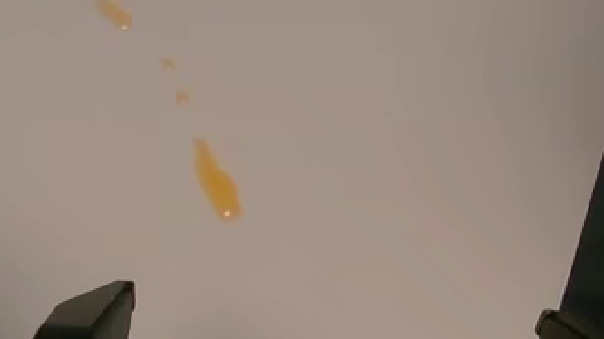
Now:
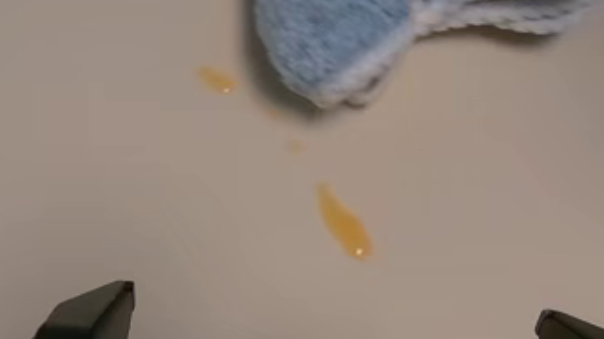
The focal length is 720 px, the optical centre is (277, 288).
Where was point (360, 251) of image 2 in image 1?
[228, 212]
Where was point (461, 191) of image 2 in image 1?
[337, 177]
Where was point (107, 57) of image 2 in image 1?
out of view
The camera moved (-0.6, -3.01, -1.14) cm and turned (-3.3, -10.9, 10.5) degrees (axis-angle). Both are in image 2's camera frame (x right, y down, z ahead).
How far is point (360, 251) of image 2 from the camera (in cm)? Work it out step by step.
Match in image 1: (228, 212)
Lens distortion: small
Without the rotation = (228, 212) rotated by (3.3, 10.9, -10.5) degrees = (348, 167)
Disparity in y = 167 − 251 = -84 px
Pixels from centre = 167 − 288 = -121 px
Depth = (focal length × move down − pixels from centre × move ahead) / disparity = (720 × (-3.01) − (-121) × (-1.14)) / (-84) = (-2167.2 − 137.94) / (-84) = -2305.14 / (-84) = 27.4 cm
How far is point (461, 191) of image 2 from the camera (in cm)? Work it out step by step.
Match in image 1: (337, 177)
Lens distortion: small
Without the rotation = (337, 177) rotated by (3.3, 10.9, -10.5) degrees = (453, 108)
Disparity in y = 108 − 191 = -83 px
Pixels from centre = 108 − 288 = -180 px
Depth = (focal length × move down − pixels from centre × move ahead) / disparity = (720 × (-3.01) − (-180) × (-1.14)) / (-83) = (-2167.2 − 205.2) / (-83) = -2372.4 / (-83) = 28.6 cm
